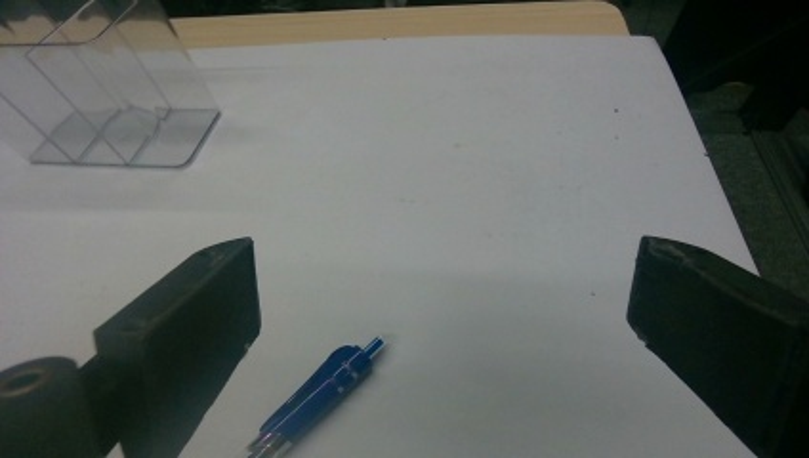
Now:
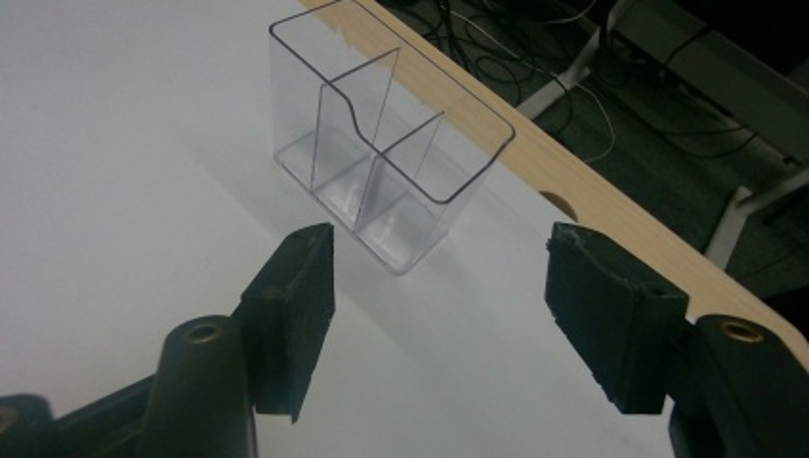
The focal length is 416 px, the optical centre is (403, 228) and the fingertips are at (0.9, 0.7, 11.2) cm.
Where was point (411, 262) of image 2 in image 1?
[190, 152]
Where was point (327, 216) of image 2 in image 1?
[104, 171]
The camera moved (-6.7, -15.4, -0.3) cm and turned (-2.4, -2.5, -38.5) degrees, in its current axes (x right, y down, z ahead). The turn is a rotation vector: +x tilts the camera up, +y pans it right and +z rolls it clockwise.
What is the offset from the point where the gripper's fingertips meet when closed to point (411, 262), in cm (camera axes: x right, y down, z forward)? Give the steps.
In image 1: (190, 152)
Lens distortion: small
Without the rotation = (190, 152) rotated by (2.4, 2.5, 38.5) degrees = (306, 26)
Shift in y = 26 - 262 = -236 px
Pixels from centre = 26 - 228 = -202 px
Depth = (focal length * move down - pixels from centre * move ahead) / shift = (416 * (-15.4) - (-202) * (-0.3)) / (-236) = (-6406.4 - 60.6) / (-236) = -6467 / (-236) = 27.4 cm
Right of the camera = (x - centre x) * depth / focal length = (411 - 403) * 27.4 / 416 = 0.5 cm
Down from the camera = (y - centre y) * depth / focal length = (262 - 228) * 27.4 / 416 = 2.2 cm
Offset = (right, down, depth) - fingertips = (0.5, 2.2, 27.4) - (0.9, 0.7, 11.2) = (-0.4, 1.5, 16.2) cm
Would closing now pinch that exact spot? no
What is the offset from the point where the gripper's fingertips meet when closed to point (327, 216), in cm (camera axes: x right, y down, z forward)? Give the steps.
In image 1: (104, 171)
Lens distortion: small
Without the rotation = (104, 171) rotated by (2.4, 2.5, 38.5) degrees = (229, -11)
Shift in y = -11 - 216 = -227 px
Pixels from centre = -11 - 228 = -239 px
Depth = (focal length * move down - pixels from centre * move ahead) / shift = (416 * (-15.4) - (-239) * (-0.3)) / (-227) = (-6406.4 - 71.7) / (-227) = -6478.1 / (-227) = 28.5 cm
Right of the camera = (x - centre x) * depth / focal length = (327 - 403) * 28.5 / 416 = -5.2 cm
Down from the camera = (y - centre y) * depth / focal length = (216 - 228) * 28.5 / 416 = -0.8 cm
Offset = (right, down, depth) - fingertips = (-5.2, -0.8, 28.5) - (0.9, 0.7, 11.2) = (-6.1, -1.5, 17.3) cm
Would closing now pinch that exact spot? no
